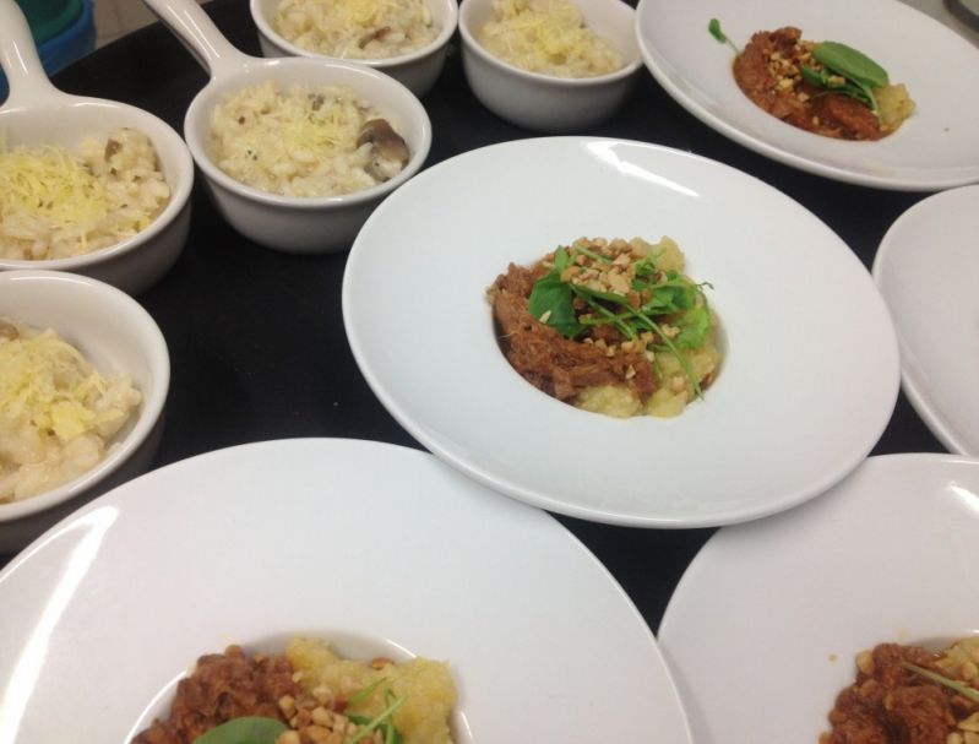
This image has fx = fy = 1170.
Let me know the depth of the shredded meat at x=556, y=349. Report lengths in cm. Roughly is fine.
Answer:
54 centimeters.
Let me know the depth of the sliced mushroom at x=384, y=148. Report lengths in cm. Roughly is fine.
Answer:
63 centimeters.
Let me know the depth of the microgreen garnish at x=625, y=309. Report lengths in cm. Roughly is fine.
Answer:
56 centimeters.
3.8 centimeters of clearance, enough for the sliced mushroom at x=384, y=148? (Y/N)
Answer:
Y.
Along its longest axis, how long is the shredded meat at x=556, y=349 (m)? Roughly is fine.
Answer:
0.09 meters.
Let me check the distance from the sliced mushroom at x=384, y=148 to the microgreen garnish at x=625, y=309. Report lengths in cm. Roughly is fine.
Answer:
17 centimeters.
